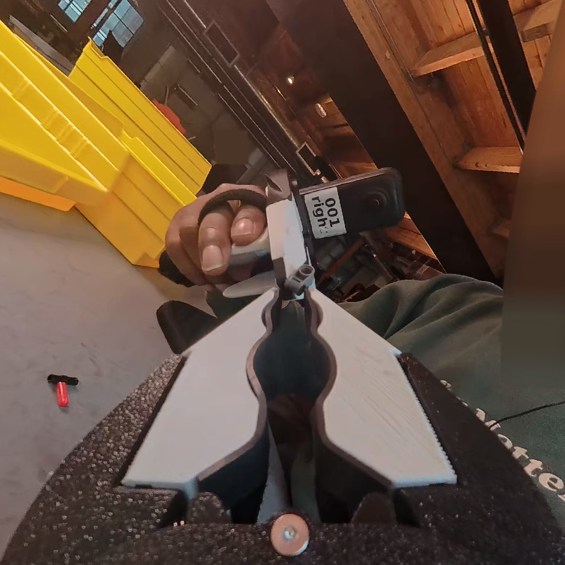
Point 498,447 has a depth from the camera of 6.4 cm.
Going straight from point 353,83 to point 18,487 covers 457.1 cm.
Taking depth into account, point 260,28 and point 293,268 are 558.4 cm apart.
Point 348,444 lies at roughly 6.6 cm from the camera.
